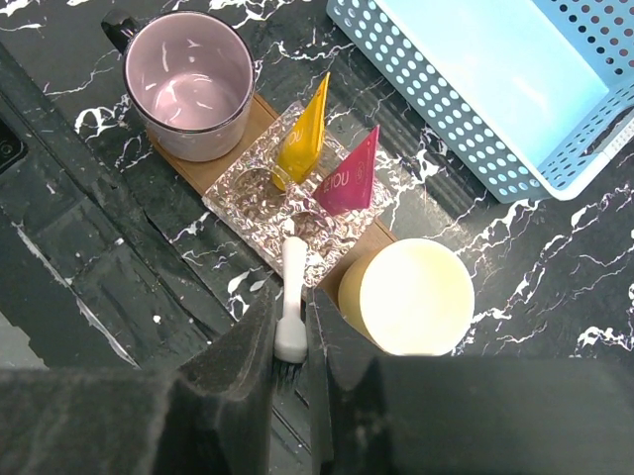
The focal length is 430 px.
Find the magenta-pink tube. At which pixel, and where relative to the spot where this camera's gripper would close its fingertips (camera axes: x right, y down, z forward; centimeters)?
(352, 178), offset (3.0, -5.6, 11.4)

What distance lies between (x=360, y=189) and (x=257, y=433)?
19.0cm

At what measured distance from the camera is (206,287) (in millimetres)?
393

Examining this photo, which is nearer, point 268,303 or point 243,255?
point 268,303

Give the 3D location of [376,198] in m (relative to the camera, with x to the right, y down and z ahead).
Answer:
(0.043, -0.028, 0.314)

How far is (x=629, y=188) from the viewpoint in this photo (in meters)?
0.482

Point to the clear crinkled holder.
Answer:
(273, 213)

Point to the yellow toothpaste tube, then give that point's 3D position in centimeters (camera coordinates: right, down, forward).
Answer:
(303,134), at (-0.9, -6.3, 26.4)

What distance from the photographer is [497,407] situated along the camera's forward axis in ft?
0.106

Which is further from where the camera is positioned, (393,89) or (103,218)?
(393,89)

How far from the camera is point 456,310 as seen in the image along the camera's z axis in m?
0.292

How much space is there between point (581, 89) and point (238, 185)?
408 millimetres

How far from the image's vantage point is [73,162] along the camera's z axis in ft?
1.251

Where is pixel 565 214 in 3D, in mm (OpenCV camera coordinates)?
(262, -25, 464)

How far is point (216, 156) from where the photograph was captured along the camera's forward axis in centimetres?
35.7

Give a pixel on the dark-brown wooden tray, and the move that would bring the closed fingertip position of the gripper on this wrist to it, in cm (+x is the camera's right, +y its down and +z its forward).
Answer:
(179, 166), offset (-11.0, -8.2, 21.7)

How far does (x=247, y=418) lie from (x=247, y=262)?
1.113 feet

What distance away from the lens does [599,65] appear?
0.474m

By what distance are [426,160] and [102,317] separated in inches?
13.47

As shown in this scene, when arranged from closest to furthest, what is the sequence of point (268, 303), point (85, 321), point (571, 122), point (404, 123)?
point (268, 303) < point (85, 321) < point (404, 123) < point (571, 122)

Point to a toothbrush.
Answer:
[293,272]

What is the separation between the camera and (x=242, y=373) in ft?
0.249
